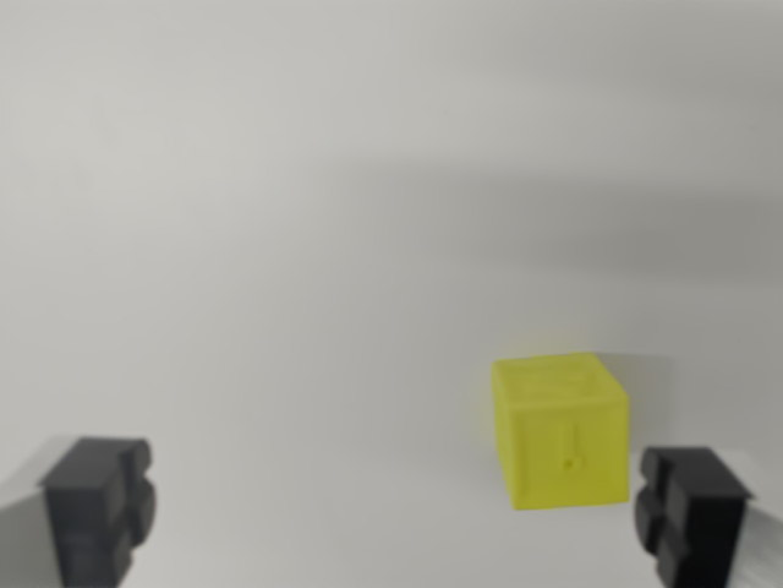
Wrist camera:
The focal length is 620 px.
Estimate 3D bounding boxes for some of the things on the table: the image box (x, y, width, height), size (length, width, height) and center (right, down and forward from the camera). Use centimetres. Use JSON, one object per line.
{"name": "yellow cube", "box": [492, 353, 137, 157], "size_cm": [5.9, 5.7, 5.0], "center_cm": [8.0, 6.5, 30.5]}

